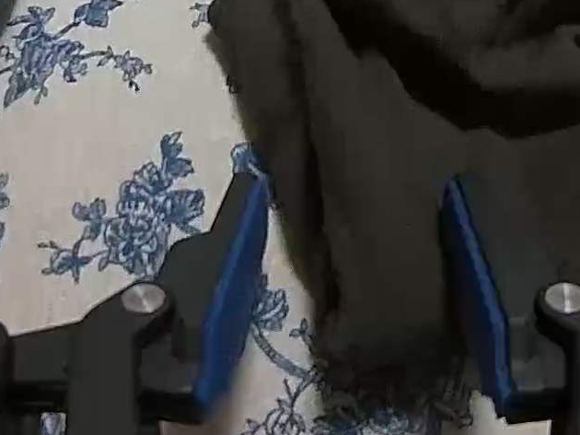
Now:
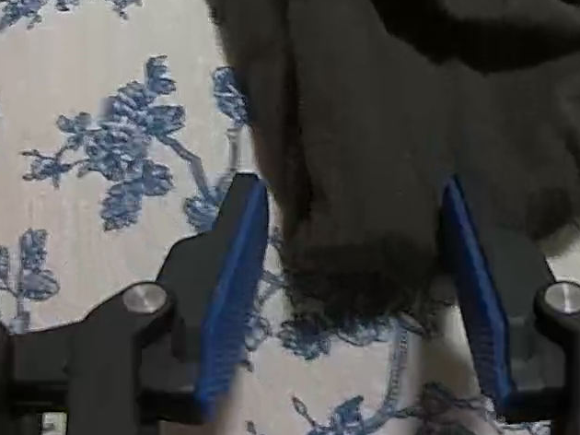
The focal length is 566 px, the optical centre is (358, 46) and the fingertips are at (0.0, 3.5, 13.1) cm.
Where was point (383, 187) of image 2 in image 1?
[407, 276]
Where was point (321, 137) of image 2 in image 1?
[343, 229]
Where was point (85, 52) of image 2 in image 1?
[95, 128]
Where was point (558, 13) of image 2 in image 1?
out of view
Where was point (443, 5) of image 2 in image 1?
[469, 73]
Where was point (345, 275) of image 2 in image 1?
[375, 368]
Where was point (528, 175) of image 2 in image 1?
[559, 246]
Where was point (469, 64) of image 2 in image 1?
[498, 132]
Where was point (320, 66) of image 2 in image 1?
[341, 147]
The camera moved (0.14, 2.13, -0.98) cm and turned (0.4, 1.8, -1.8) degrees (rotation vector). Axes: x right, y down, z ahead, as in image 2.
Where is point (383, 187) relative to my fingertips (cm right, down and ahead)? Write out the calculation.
Match in image 1: (407, 276)
Lens distortion: too large to triangulate
Depth ≈ 12.2 cm
Right of the camera = (x - centre x) · depth / focal length = (383 - 358) · 12.2 / 566 = 0.5 cm
Down from the camera = (y - centre y) · depth / focal length = (187 - 46) · 12.2 / 566 = 3.0 cm
From the fingertips = (right, down, depth) - fingertips = (0.5, 3.0, 12.2) - (0.0, 3.5, 13.1) = (0.5, -0.5, -0.9) cm
Between the fingers? yes
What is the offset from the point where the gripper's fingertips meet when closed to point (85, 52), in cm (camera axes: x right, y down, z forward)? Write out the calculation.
Match in image 1: (95, 128)
Lens distortion: too large to triangulate
Depth ≈ 16.0 cm
Right of the camera ≈ -8.4 cm
Down from the camera ≈ 0.2 cm
From the fingertips = (right, down, depth) - fingertips = (-8.4, 0.2, 16.0) - (0.0, 3.5, 13.1) = (-8.4, -3.3, 2.9) cm
Between the fingers? no
